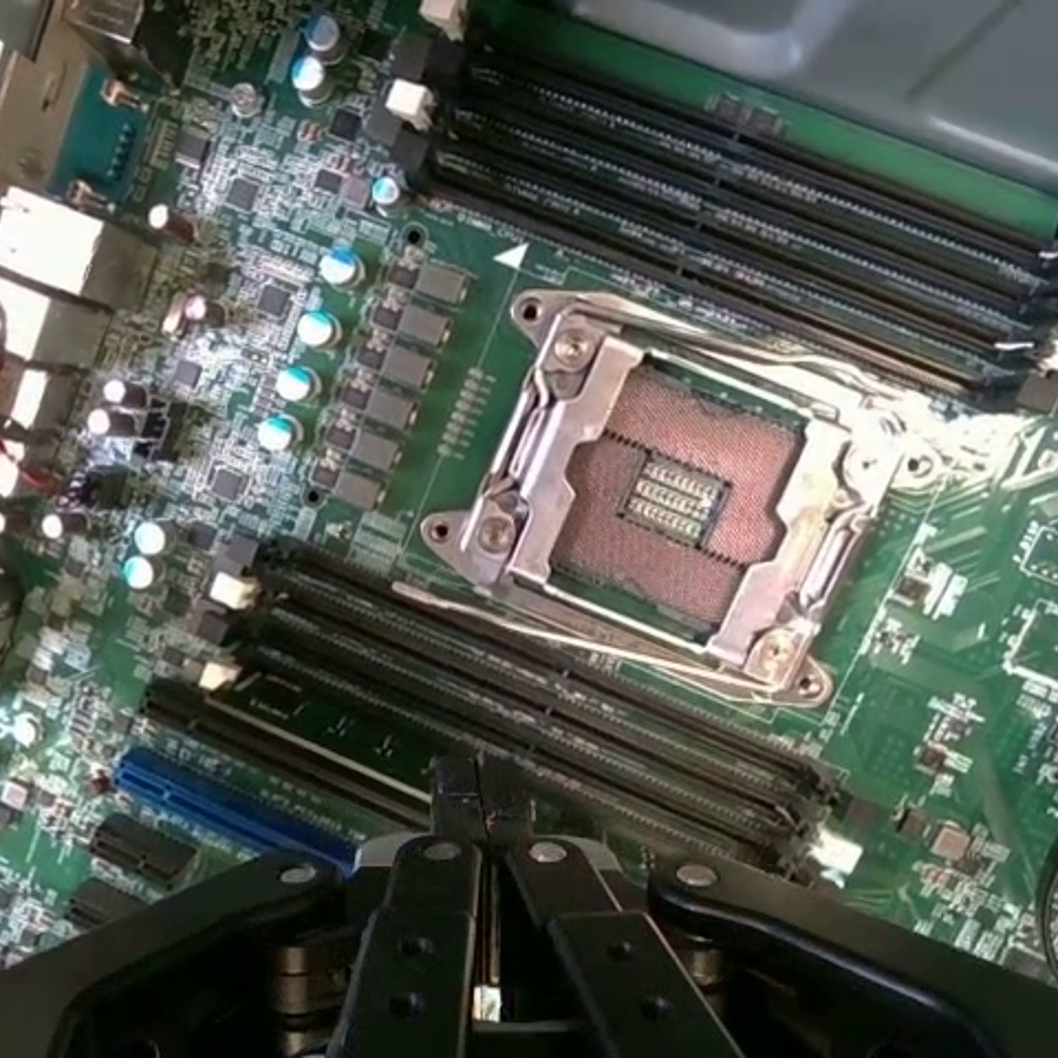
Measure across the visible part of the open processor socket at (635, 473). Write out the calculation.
Real size ≈ 8.2 cm
Endpoints: (509, 425), (853, 556)
Apparent size = √((853 - 509)² + (556 - 425)²) = 368 px
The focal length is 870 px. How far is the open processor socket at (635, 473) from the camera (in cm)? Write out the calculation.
Depth = focal length × real size / apparent size = 870 × 8.2 / 368 = 19.4 cm
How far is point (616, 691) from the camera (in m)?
0.203
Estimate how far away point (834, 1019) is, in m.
0.086
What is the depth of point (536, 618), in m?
0.206
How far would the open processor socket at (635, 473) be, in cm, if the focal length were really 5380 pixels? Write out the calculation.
Depth = focal length × real size / apparent size = 5380 × 8.2 / 368 = 119.9 cm
